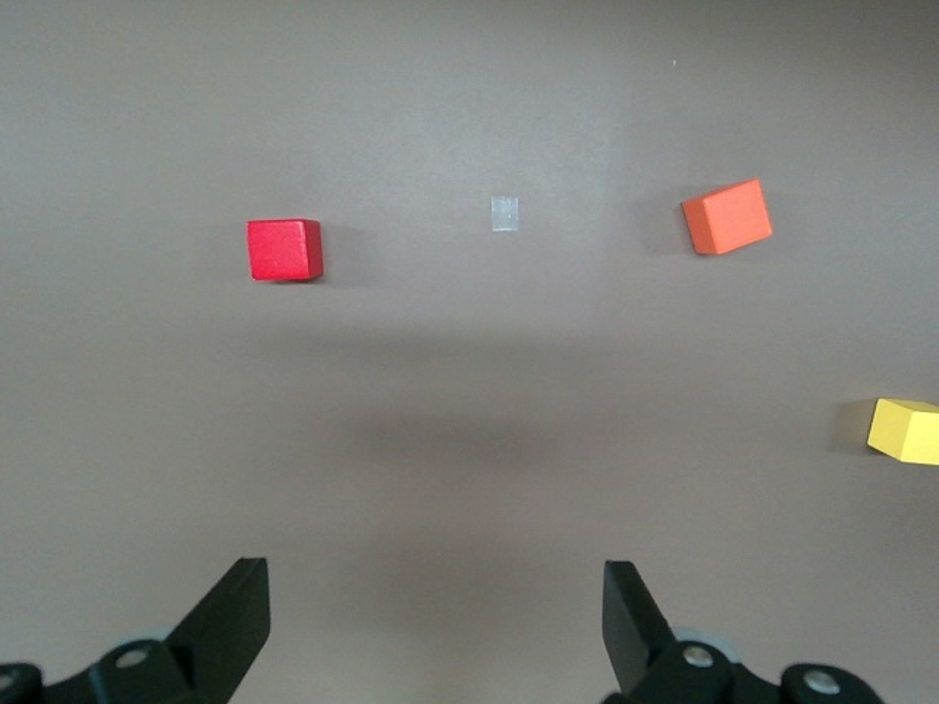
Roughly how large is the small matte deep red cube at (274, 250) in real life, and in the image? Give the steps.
Actual size ~ 6.1 cm
Edge pixels: (248, 250), (322, 250)
Size in pixels = 322 - 248 = 74 px
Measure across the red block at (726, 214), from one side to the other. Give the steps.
Actual size ~ 5.0 cm
Edge pixels: (719, 190), (736, 248)
Size in pixels = sqrt((736 - 719)**2 + (248 - 190)**2) = 60 px
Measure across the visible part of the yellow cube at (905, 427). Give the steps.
Actual size ~ 5.8 cm
Edge pixels: (902, 460), (908, 400)
Size in pixels = sqrt((908 - 902)**2 + (460 - 400)**2) = 60 px
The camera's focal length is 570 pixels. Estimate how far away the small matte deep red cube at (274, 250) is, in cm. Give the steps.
Depth = focal length * actual size / size in pixels = 570 * 6.1 / 74 = 47.0 cm
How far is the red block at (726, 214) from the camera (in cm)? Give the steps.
Depth = focal length * actual size / size in pixels = 570 * 5.0 / 60 = 47.5 cm
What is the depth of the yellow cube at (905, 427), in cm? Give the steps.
Depth = focal length * actual size / size in pixels = 570 * 5.8 / 60 = 55.1 cm
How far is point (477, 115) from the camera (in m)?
0.497
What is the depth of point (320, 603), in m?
0.595
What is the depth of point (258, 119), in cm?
49.5
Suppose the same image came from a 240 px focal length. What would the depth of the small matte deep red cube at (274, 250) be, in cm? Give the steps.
Depth = focal length * actual size / size in pixels = 240 * 6.1 / 74 = 19.8 cm
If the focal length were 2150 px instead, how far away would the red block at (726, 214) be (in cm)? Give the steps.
Depth = focal length * actual size / size in pixels = 2150 * 5.0 / 60 = 179.2 cm
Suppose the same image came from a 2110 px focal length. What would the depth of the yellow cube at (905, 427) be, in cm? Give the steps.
Depth = focal length * actual size / size in pixels = 2110 * 5.8 / 60 = 204.0 cm
